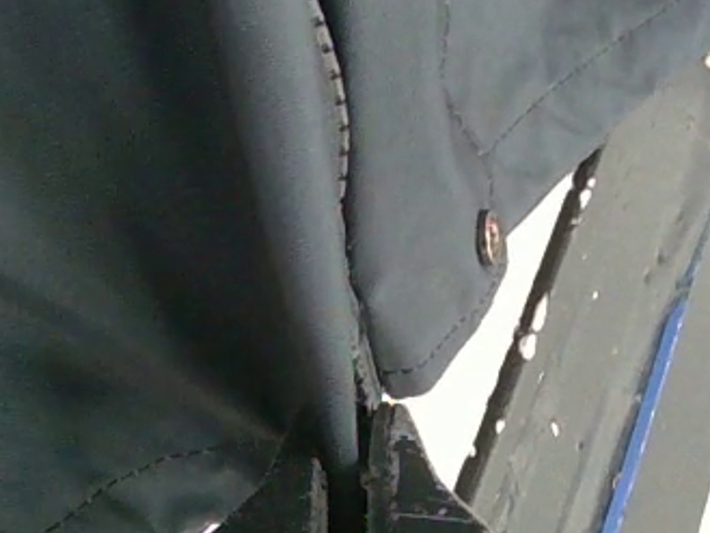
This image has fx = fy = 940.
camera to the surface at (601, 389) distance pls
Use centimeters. 26.2 cm
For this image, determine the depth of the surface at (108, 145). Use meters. 0.157 m
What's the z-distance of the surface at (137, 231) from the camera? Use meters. 0.159 m
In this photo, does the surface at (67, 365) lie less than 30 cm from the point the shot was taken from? yes
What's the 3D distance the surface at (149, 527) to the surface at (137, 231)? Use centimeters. 5.3 cm
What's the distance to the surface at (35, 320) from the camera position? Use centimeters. 16.0 cm
